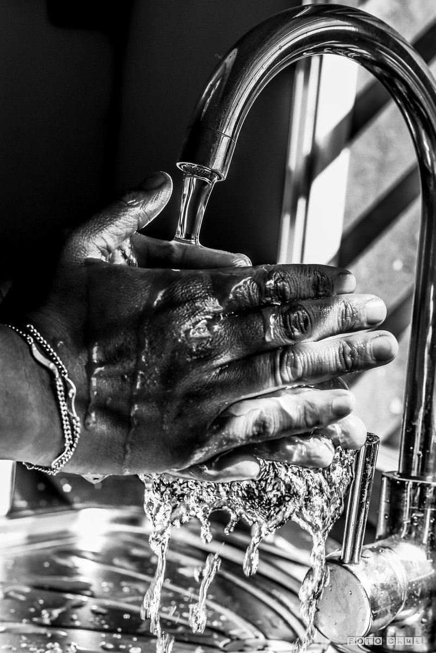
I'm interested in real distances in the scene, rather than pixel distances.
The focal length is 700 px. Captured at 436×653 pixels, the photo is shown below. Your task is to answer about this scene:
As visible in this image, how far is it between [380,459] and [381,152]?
1.98 feet

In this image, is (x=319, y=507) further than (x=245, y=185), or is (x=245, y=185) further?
(x=245, y=185)

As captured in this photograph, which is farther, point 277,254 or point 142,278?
point 277,254

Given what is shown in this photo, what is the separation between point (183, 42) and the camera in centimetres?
122

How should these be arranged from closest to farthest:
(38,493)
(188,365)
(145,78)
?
(188,365), (38,493), (145,78)

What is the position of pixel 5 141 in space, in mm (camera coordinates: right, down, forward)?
(-346, -302, 1134)

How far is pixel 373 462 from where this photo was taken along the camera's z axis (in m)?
0.52

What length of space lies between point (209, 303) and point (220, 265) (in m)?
0.14

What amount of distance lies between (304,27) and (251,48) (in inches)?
1.8

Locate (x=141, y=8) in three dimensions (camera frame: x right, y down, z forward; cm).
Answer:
(-13, -54, 119)

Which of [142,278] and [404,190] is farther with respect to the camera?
[404,190]

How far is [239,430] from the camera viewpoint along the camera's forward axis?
1.38 feet

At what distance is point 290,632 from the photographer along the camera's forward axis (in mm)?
676

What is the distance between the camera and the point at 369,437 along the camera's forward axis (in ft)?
1.70

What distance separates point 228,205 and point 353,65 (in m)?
0.35

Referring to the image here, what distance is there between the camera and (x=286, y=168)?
1345mm

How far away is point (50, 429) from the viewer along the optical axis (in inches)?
16.6

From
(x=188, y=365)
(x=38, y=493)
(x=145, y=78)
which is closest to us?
(x=188, y=365)

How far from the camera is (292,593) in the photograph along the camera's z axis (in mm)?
767

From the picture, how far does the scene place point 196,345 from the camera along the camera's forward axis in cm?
43

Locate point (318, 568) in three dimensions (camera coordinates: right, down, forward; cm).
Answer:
(7, 18, 52)

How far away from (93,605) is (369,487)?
0.36 m

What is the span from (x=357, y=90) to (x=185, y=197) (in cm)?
96
